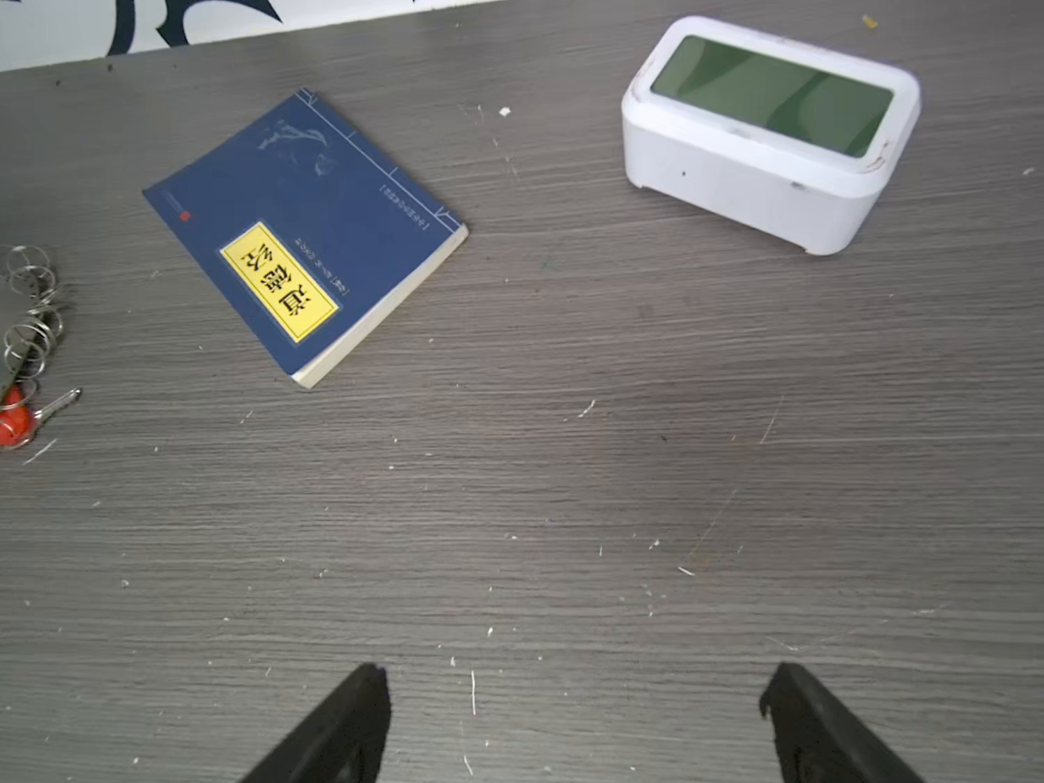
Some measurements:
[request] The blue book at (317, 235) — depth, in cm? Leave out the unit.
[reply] 29.0
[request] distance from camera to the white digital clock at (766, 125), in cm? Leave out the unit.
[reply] 22.3
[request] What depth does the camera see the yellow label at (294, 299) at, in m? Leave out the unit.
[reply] 0.276
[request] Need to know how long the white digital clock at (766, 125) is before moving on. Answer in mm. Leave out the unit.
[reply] 132
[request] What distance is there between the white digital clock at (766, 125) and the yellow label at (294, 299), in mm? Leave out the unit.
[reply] 271
